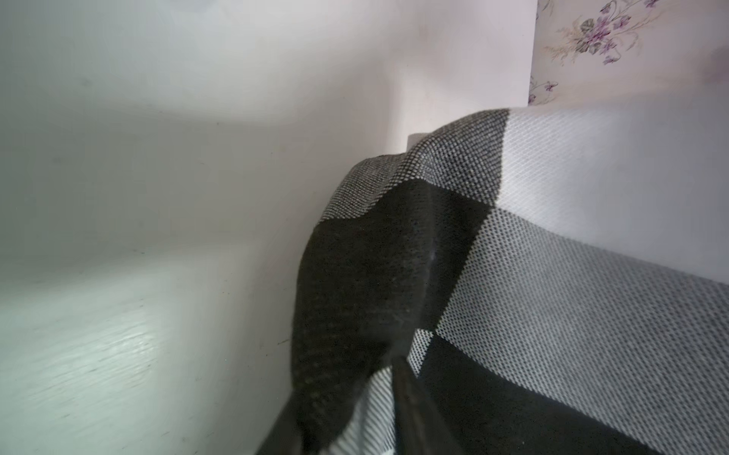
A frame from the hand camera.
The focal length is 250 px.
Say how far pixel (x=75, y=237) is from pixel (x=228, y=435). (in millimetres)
approximately 145 millimetres

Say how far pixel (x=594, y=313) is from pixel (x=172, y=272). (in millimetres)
approximately 200 millimetres

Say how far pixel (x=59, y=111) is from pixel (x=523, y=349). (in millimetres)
approximately 213 millimetres

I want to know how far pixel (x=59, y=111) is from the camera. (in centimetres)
approximately 10.0 centimetres

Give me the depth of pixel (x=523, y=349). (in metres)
approximately 0.113 metres

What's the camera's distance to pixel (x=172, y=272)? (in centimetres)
approximately 13.6 centimetres

